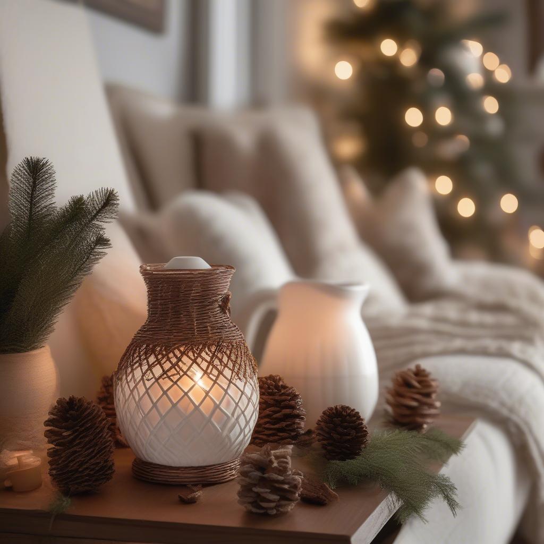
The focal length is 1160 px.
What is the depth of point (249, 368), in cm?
112.7
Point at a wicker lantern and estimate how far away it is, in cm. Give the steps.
Location: (186, 378)
Endpoints: (186, 482), (188, 257)
Apparent size = sqrt((188 - 186)^2 + (482 - 257)^2) = 225 px
True size: about 21.3 cm
Depth = focal length * true size / apparent size = 1160 * 21.3 / 225 = 109.8 cm
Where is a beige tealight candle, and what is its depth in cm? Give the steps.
Location: (25, 474)
Endpoints: (15, 491), (35, 456)
Apparent size = sqrt((35 - 15)^2 + (491 - 456)^2) = 40 px
True size: about 3.8 cm
Depth = focal length * true size / apparent size = 1160 * 3.8 / 40 = 110.2 cm
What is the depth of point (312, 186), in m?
2.222
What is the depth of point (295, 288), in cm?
135.2
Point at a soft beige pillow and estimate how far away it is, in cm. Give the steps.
Location: (296, 200)
Endpoints: (228, 125), (398, 309)
Apparent size = sqrt((398 - 228)^2 + (309 - 125)^2) = 251 px
True size: about 47.3 cm
Depth = focal length * true size / apparent size = 1160 * 47.3 / 251 = 218.6 cm
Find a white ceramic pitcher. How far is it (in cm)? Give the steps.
Location: (319, 344)
Endpoints: (279, 290), (370, 416)
Apparent size = sqrt((370 - 279)^2 + (416 - 290)^2) = 155 px
True size: about 17.6 cm
Depth = focal length * true size / apparent size = 1160 * 17.6 / 155 = 131.7 cm
